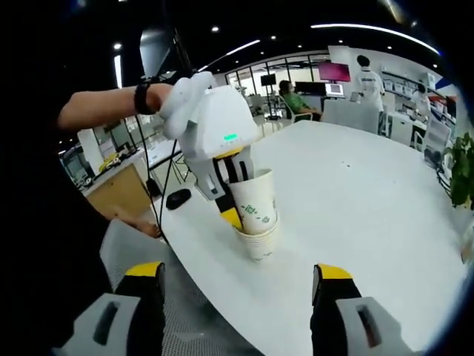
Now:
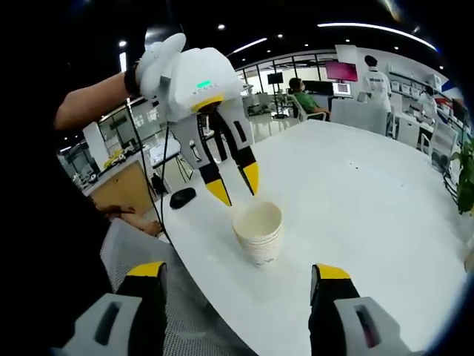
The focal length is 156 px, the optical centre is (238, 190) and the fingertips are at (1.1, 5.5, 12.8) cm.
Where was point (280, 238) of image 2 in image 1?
[276, 234]
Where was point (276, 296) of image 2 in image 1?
[275, 290]
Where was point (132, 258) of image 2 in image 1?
[131, 258]
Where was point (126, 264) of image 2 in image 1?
[124, 264]
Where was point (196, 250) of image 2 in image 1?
[193, 249]
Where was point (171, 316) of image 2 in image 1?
[169, 315]
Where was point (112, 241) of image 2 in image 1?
[110, 241]
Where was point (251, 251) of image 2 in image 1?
[249, 246]
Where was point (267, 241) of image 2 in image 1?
[264, 237]
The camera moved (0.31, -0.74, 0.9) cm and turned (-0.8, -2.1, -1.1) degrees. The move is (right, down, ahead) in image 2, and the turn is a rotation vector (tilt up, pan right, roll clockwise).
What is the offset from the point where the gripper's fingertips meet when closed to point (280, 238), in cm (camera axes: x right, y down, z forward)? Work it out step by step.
Same point in image 1: (276, 234)
Lens distortion: small
With the camera's turn undone = (276, 234) rotated by (0.8, 2.1, 1.1) degrees = (281, 233)
Parallax in y = 233 - 238 = -5 px, too small to triangulate
Depth by eye ≈ 23.1 cm
Right of the camera ≈ 6.6 cm
Down from the camera ≈ 7.5 cm
Offset = (right, down, depth) - fingertips = (6.6, 7.5, 23.1) - (1.1, 5.5, 12.8) = (5.5, 2.0, 10.3) cm
Is that point where the fingertips would close? no
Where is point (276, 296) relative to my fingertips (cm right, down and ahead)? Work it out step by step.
Same point in image 1: (275, 290)
Lens distortion: too large to triangulate
Depth by eye ≈ 22.2 cm
Right of the camera ≈ 6.7 cm
Down from the camera ≈ 18.6 cm
Offset = (right, down, depth) - fingertips = (6.7, 18.6, 22.2) - (1.1, 5.5, 12.8) = (5.6, 13.1, 9.4) cm
Is that point where the fingertips would close? no
